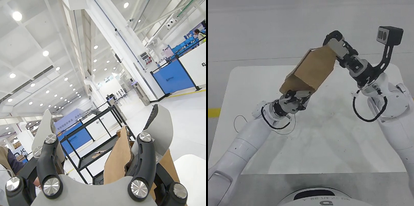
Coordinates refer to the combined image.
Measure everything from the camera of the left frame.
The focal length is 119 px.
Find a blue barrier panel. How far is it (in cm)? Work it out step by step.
Pixel: (172, 78)
Endpoints: (165, 66), (180, 90)
Size in the image = √((180 − 165)² + (90 − 66)²) = 28 px
Physical size ≈ 86.7 cm
Distance = focal length × physical size / size in the image = 119 × 86.7 / 28 = 368.5 cm
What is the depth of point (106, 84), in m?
5.983
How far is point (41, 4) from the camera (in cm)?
280.2
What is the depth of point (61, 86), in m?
6.272
